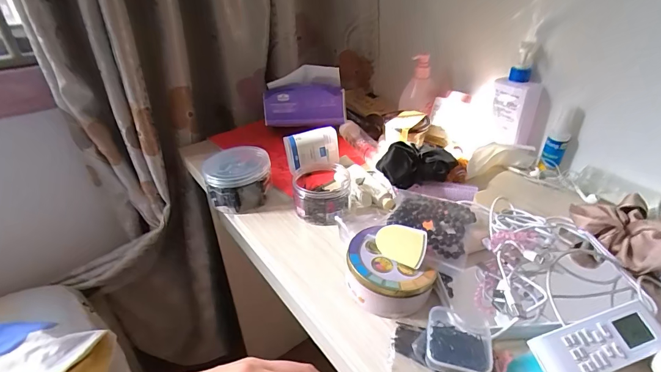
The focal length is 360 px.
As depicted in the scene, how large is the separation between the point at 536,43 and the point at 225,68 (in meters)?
0.640

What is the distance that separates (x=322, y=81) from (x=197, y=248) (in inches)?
18.60

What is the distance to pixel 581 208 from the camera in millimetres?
491

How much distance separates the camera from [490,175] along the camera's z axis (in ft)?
2.022

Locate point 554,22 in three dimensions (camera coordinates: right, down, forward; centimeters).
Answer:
(33.6, -24.6, 54.6)

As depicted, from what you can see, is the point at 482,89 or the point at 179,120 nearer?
the point at 482,89

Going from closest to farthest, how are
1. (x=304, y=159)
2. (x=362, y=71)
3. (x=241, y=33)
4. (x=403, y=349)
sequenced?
1. (x=403, y=349)
2. (x=304, y=159)
3. (x=241, y=33)
4. (x=362, y=71)

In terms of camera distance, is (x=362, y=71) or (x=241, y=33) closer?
(x=241, y=33)

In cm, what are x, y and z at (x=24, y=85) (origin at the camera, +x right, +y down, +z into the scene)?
(-55.8, -18.3, 66.2)

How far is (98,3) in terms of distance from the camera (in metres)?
0.548

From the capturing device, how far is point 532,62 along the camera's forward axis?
57.9 centimetres

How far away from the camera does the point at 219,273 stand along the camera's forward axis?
85.8cm

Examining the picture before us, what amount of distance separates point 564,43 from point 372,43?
1.214ft

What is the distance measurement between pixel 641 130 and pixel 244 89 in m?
0.671

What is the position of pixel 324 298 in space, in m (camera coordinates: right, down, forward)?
(-0.007, 0.127, 0.411)

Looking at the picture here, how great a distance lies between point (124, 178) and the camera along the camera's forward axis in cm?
69.7

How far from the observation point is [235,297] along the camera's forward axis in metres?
0.870

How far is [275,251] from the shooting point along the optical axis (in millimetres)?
470

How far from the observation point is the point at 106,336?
24.62 inches

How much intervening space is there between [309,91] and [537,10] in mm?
384

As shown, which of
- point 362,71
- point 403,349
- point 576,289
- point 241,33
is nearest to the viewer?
point 403,349

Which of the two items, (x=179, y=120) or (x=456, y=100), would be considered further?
(x=179, y=120)

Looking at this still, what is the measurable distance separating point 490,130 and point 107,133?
0.671 m
